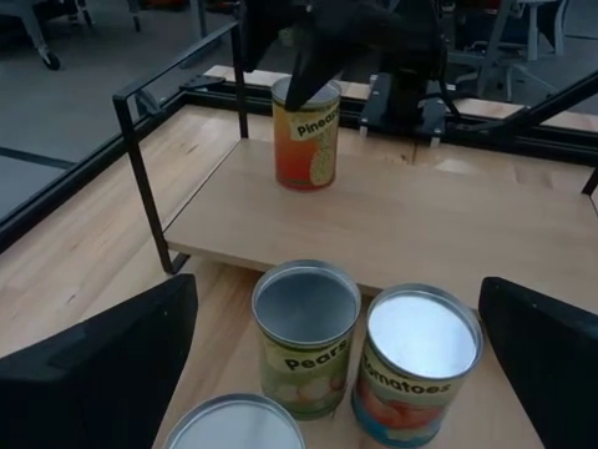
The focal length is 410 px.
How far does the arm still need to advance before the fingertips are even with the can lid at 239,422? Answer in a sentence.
The approach depth from the fingertips to the can lid at 239,422 is about 5.7 centimeters.
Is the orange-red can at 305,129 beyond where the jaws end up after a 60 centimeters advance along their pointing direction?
no
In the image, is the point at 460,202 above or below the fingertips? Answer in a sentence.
In the image, the point at 460,202 is above the fingertips.
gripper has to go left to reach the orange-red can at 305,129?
yes
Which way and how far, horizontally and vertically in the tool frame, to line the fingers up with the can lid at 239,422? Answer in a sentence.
Aligning the claw with the can lid at 239,422 in the end effector's frame takes 4.5 centimeters to the left and 10.2 centimeters down.
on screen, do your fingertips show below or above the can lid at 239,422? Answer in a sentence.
In the camera image, the fingertips are above the can lid at 239,422.
